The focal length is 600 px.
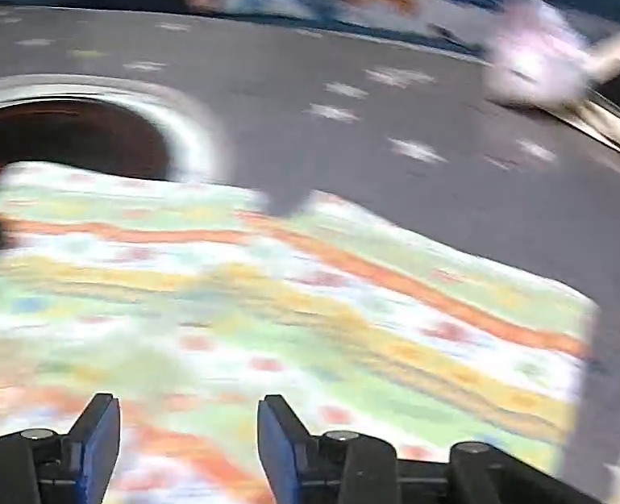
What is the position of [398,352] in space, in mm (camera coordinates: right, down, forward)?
(39, 43, 254)

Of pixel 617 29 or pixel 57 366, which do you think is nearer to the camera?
pixel 57 366

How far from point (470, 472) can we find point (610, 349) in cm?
22.8

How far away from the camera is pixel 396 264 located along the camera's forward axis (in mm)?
301

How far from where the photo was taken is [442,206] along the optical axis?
357 millimetres

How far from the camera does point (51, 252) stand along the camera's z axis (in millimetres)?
292

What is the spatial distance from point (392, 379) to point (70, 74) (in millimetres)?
402

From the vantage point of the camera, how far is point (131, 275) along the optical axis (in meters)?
0.28

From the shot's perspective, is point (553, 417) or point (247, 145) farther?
point (247, 145)

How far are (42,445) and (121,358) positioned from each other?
15.4 centimetres

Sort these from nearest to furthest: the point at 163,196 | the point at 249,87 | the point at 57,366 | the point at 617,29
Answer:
1. the point at 57,366
2. the point at 163,196
3. the point at 249,87
4. the point at 617,29

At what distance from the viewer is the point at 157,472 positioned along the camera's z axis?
19.8 cm

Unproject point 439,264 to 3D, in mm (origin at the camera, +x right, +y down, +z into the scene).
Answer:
(67, 6, 302)

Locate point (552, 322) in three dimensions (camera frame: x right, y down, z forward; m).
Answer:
(0.119, 0.033, 0.274)

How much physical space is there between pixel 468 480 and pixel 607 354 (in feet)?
0.74

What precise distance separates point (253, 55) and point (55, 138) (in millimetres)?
208

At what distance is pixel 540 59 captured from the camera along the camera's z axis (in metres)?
0.46

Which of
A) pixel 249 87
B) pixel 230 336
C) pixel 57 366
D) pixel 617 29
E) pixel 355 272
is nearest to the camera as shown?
pixel 57 366

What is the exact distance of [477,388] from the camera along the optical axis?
0.789 ft

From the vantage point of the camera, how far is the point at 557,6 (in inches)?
63.81

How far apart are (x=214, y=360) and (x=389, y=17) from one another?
1.62 metres

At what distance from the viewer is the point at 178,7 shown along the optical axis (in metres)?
1.39
